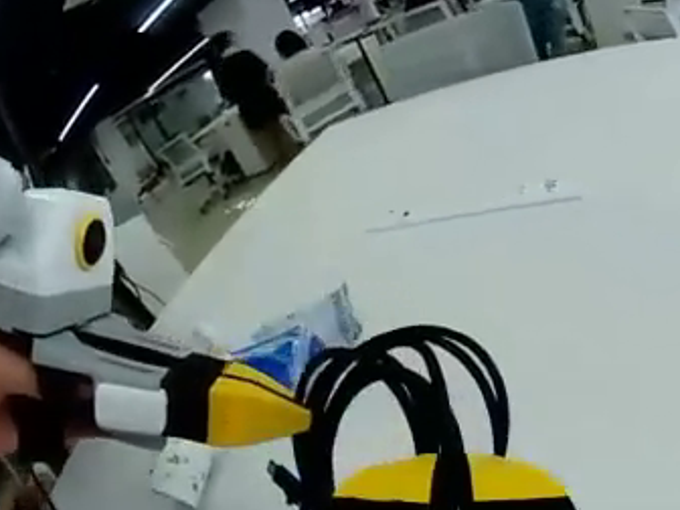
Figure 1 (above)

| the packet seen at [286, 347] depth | 40.5 cm |
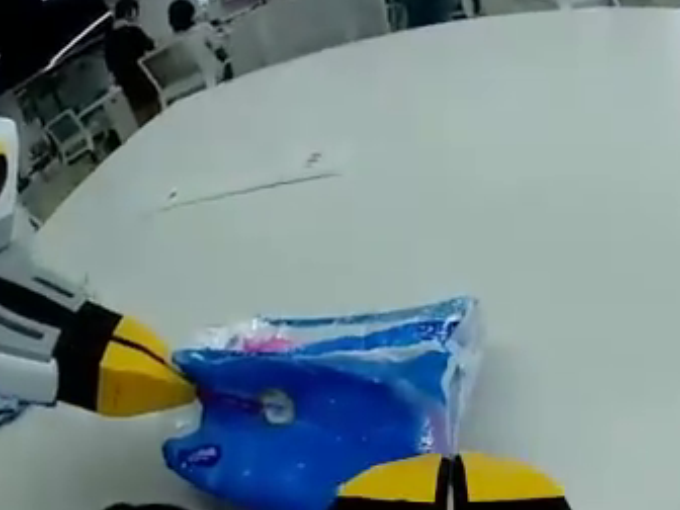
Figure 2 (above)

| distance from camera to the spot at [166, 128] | 86.0 cm |
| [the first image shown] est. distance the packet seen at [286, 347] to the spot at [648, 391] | 31.4 cm |
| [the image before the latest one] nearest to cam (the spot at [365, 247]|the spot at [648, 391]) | the spot at [648, 391] |
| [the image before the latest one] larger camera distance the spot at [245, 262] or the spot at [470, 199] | the spot at [245, 262] |
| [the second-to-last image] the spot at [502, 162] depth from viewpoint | 55.3 cm |
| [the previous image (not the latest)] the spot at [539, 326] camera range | 31.4 cm |
